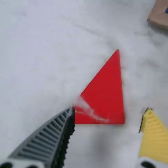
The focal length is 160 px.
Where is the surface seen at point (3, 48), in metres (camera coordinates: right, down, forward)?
(-0.092, -0.040, 0.181)

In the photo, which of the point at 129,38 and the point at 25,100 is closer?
the point at 129,38

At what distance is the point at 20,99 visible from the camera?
0.184m

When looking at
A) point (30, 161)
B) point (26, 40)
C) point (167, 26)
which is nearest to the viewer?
point (30, 161)

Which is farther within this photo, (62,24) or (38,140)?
(62,24)

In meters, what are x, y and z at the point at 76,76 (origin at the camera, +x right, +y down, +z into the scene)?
(-0.007, -0.008, 0.160)

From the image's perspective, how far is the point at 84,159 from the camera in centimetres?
17.0

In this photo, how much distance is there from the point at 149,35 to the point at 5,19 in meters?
0.150

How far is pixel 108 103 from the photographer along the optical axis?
149mm

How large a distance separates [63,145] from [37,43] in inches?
4.48

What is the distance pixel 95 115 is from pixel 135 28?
0.086m

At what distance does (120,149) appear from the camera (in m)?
0.157

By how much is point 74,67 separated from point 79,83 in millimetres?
17

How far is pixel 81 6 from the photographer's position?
14.9 centimetres

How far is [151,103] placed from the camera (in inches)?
5.62

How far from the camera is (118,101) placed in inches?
5.81

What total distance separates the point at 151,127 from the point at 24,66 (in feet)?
0.462

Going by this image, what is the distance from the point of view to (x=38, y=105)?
0.178 m

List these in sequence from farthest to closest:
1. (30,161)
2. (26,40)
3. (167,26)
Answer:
(26,40)
(167,26)
(30,161)

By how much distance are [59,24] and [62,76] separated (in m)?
0.053

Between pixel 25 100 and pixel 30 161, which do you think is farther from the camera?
pixel 25 100

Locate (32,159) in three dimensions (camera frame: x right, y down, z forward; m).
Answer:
(-0.025, 0.037, 0.078)

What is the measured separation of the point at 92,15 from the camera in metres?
0.147
